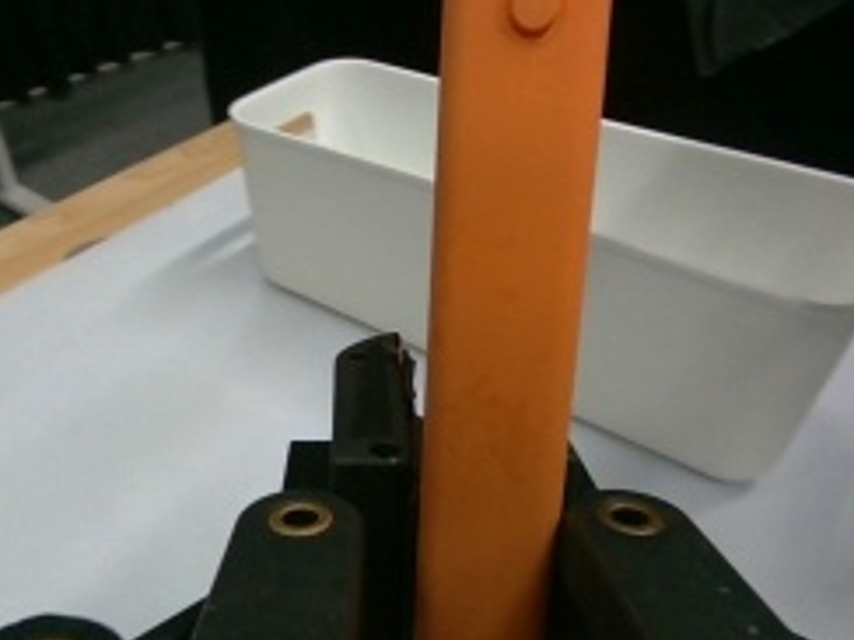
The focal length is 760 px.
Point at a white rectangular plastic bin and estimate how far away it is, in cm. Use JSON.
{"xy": [750, 246], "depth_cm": 32.6}
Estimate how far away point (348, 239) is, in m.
0.35
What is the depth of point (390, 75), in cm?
39.4
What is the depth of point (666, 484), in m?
0.30
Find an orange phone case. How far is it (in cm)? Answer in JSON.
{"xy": [526, 1], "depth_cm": 6.2}
